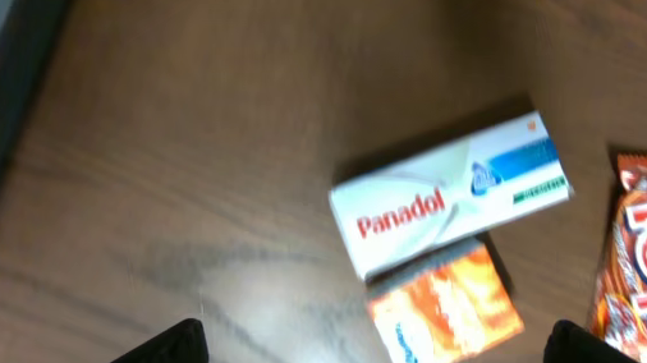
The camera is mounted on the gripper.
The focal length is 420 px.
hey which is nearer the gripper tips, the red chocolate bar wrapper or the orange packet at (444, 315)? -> orange packet
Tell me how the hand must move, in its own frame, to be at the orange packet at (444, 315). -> right 3.7 cm, then down 8.1 cm, then forward 9.9 cm
